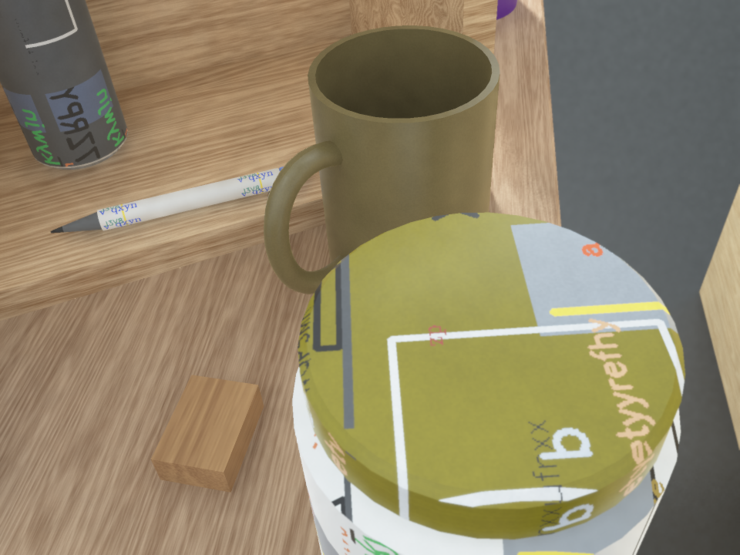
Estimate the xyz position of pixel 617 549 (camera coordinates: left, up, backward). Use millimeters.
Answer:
(-47, -52, -141)

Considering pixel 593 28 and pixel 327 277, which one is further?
pixel 593 28

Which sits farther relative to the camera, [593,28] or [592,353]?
[593,28]

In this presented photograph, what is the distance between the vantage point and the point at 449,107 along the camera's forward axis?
1.093 feet

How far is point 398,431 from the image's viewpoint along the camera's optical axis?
0.435ft

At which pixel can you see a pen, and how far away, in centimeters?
[174, 203], 36.8 centimeters

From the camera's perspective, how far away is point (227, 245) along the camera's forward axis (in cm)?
37.5

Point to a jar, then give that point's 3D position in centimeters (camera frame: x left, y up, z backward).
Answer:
(486, 394), at (-2.1, -2.2, -13.7)

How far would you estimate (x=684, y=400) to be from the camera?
111.5 cm

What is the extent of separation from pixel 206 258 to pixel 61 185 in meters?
0.094

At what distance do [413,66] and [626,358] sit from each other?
0.216 meters

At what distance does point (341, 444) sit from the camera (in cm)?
13.3

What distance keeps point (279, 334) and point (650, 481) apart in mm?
217

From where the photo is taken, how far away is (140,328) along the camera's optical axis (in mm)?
344

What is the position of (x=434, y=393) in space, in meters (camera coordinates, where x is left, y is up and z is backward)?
(-0.012, -0.022, -0.138)

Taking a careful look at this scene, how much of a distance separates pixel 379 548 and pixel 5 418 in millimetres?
231

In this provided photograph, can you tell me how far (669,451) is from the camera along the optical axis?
14.8 centimetres

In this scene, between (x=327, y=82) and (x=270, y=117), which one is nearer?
(x=327, y=82)

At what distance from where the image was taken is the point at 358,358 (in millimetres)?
145
